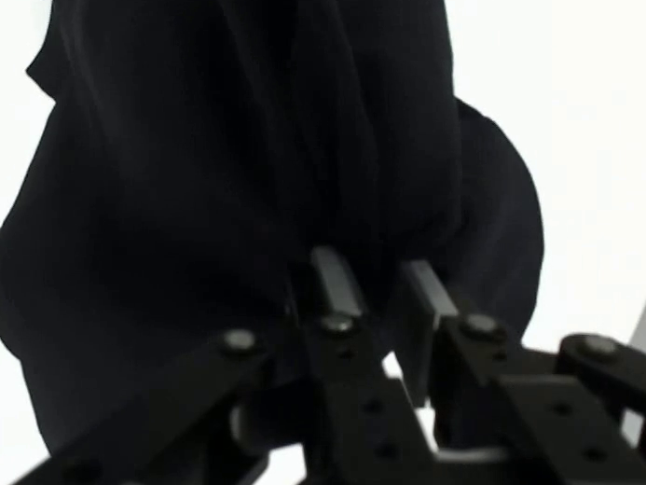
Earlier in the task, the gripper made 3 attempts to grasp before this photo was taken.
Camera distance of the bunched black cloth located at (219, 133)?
The range from the camera to the bunched black cloth located at (219, 133) is 16.9 cm.
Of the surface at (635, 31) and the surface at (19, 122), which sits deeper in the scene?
Measured from the camera, the farther of the surface at (635, 31) and the surface at (19, 122) is the surface at (635, 31).
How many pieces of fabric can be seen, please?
One
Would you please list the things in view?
Black cloth, robot gripper, white surface
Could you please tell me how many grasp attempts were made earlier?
The gripper made 3 grasp attempts earlier.
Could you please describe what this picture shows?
A robot gripper is positioned at a piece of dark, rumpled fabric against a bright white background.
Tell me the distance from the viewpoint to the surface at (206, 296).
In camera coordinates, the surface at (206, 296) has a depth of 16.4 cm.
